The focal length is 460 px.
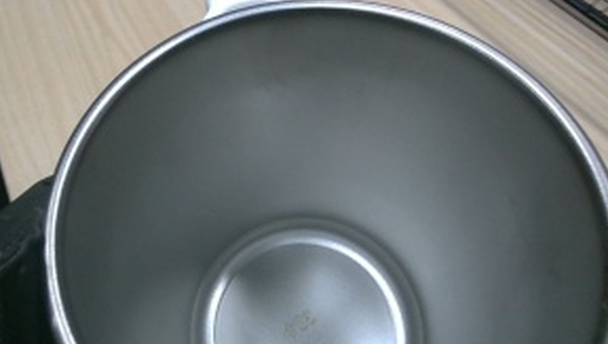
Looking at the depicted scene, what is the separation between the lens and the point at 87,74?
230 mm

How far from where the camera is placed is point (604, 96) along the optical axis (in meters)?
0.223

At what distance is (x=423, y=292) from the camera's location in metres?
0.099

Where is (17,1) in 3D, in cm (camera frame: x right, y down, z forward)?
(-17.2, -10.3, 25.8)

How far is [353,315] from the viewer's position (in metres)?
0.101

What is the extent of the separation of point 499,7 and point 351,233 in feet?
0.669

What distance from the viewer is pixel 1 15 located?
25.2 centimetres

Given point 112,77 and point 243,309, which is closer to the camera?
point 243,309

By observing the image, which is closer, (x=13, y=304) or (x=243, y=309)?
(x=13, y=304)

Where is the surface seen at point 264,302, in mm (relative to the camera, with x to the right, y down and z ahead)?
(-9, 29, 102)

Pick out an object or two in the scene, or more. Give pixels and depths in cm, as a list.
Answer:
- mug [330,220]: 10.8 cm

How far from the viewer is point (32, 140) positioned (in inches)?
8.19

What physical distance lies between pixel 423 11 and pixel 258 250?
0.641ft

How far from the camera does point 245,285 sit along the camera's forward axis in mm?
103

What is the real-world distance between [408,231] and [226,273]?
0.135 feet

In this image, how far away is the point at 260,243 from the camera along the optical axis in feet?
0.354

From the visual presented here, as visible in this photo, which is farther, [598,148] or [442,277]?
[598,148]
